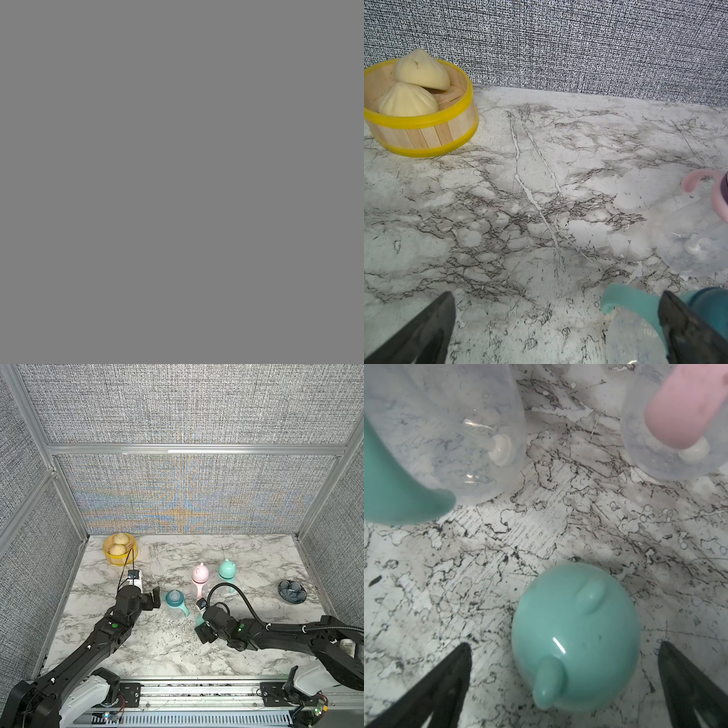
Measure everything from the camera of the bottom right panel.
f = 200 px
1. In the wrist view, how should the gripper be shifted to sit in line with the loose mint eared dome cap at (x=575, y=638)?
Right by 0.3 cm / up by 1.8 cm
